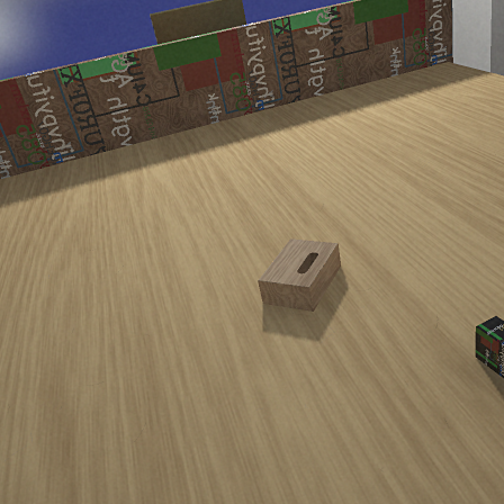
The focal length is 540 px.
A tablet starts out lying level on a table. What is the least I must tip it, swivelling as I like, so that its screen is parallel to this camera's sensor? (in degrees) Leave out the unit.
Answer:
60
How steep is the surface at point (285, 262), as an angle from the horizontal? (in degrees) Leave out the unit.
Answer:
0
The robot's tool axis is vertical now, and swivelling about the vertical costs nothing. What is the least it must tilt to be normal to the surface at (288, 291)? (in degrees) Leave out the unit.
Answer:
90
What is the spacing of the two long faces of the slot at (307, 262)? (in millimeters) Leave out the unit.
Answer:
10
